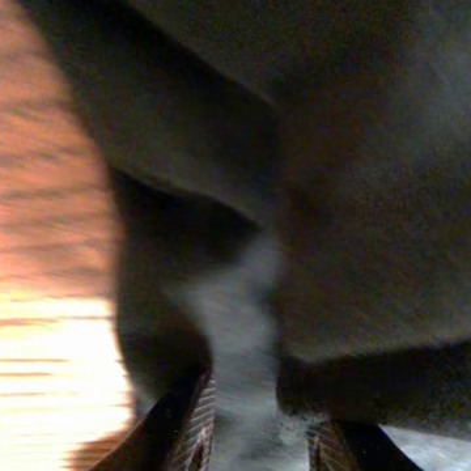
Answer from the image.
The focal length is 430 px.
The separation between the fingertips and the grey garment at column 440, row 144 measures 63 millimetres.
